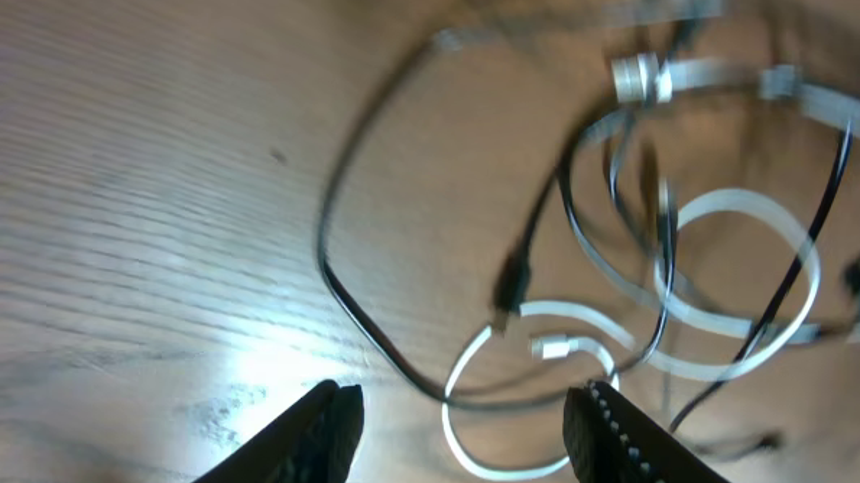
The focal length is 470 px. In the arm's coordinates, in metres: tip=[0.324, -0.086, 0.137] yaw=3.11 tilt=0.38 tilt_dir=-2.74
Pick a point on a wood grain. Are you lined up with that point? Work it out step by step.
Wood grain: at (188, 87)
Spot straight below the gripper: (361, 225)
Error right in the picture ≈ -0.066 m
Error up in the picture ≈ 0.063 m
Picture right, in the arm's axes = (cos(yaw), sin(yaw)) = (cos(3.11), sin(3.11)) = (-1.000, 0.032)
Picture up, in the arm's axes = (-sin(yaw), cos(yaw)) = (-0.032, -1.000)
Move = error right × picture right + error up × picture up = -0.066 × (-1.000, 0.032) + 0.063 × (-0.032, -1.000) = (0.064, -0.065) m
Goal = tip + move = (0.324, -0.086) + (0.064, -0.065) = (0.388, -0.151) m
Distance to move = √(0.064² + (-0.065)²) = 0.091 m
Lined up (within 0.02 m)? 0.091 ≥ 0.02, so no
